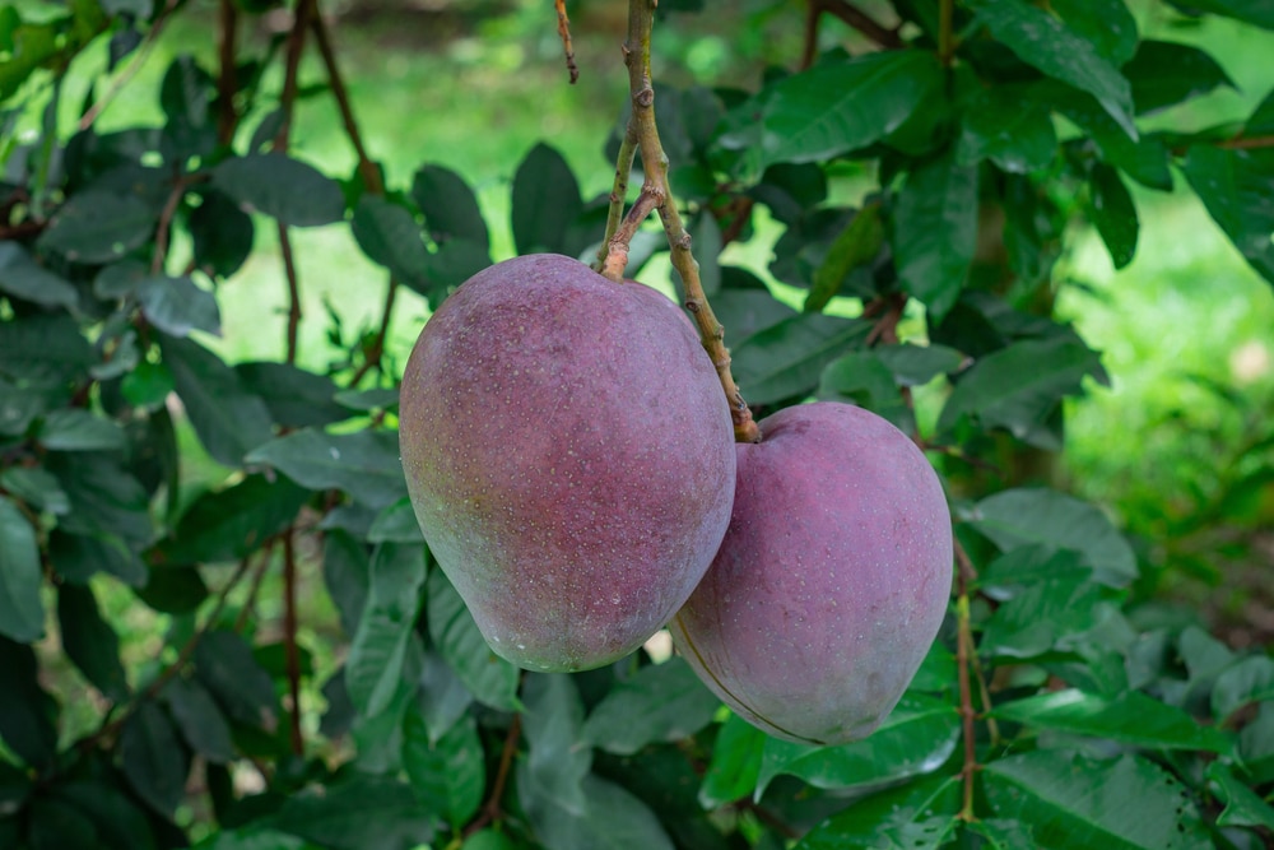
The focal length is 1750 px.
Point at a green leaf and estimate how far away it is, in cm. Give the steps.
Position in the image: (1116, 720)
Endpoints: (999, 705), (1231, 741)
Apparent size = √((1231 − 999)² + (741 − 705)²) = 235 px
True size ≈ 8.5 cm
Depth = focal length × true size ÷ apparent size = 1750 × 8.5 ÷ 235 = 63.3 cm
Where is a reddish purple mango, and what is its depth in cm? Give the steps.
Position in the image: (567, 458)
Endpoints: (533, 255), (601, 664)
Apparent size = √((601 − 533)² + (664 − 255)²) = 415 px
True size ≈ 11.3 cm
Depth = focal length × true size ÷ apparent size = 1750 × 11.3 ÷ 415 = 47.7 cm
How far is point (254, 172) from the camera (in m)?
0.800
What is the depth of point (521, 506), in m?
0.468
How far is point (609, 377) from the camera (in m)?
0.468
